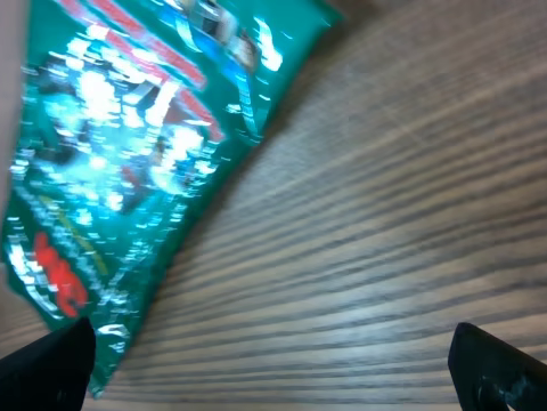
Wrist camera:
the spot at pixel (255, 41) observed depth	0.121 metres
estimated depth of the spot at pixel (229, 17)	0.122 metres
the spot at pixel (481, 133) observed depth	0.110 metres
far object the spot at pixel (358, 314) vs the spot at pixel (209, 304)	The spot at pixel (209, 304)
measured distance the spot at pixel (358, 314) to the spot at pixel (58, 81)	0.175 metres
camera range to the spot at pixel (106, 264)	0.205 metres
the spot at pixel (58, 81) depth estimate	0.176 metres
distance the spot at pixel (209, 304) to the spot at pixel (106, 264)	0.063 metres
